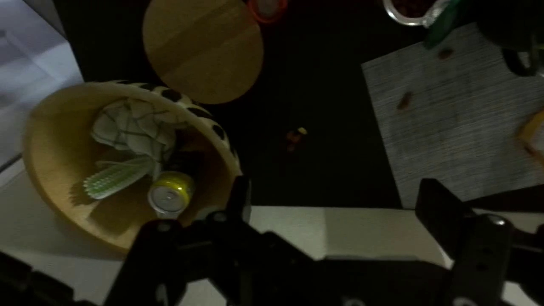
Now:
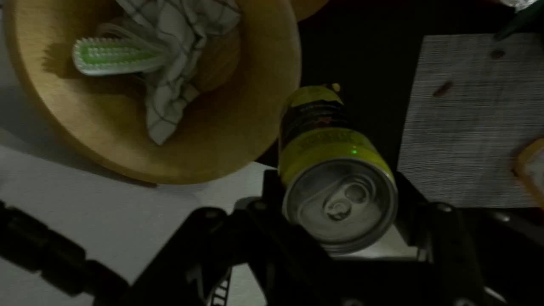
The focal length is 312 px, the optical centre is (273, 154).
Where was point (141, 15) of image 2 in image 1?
[120, 144]
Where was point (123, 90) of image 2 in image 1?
[134, 192]
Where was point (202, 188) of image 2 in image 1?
hidden
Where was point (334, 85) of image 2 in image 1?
[300, 129]
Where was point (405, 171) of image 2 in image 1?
[404, 180]
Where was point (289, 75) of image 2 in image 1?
[227, 164]
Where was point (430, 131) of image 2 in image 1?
[411, 139]
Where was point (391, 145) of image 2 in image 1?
[379, 161]
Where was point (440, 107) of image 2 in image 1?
[410, 116]
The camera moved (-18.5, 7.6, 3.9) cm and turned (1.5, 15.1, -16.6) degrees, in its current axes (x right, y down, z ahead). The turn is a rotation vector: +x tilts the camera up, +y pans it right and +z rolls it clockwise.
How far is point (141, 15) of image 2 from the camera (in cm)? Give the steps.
Match in image 1: (120, 144)
Lens distortion: small
Corrected for the turn = (120, 144) rotated by (-1.5, -15.1, 16.6) degrees = (12, 86)
Parallax in x = 12 - 141 = -129 px
Pixels from centre = 12 - 273 = -261 px
Depth = (focal length * move right - pixels from centre * move ahead) / parallax = (312 * (-18.5) - (-261) * 3.9) / (-129) = (-5772 - (-1017.9)) / (-129) = -4754.1 / (-129) = 36.9 cm
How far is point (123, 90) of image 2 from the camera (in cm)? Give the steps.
Match in image 1: (134, 192)
Lens distortion: small
Corrected for the turn = (134, 192) rotated by (-1.5, -15.1, 16.6) degrees = (12, 146)
Parallax in x = 12 - 123 = -111 px
Pixels from centre = 12 - 273 = -261 px
Depth = (focal length * move right - pixels from centre * move ahead) / parallax = (312 * (-18.5) - (-261) * 3.9) / (-111) = (-5772 - (-1017.9)) / (-111) = -4754.1 / (-111) = 42.8 cm
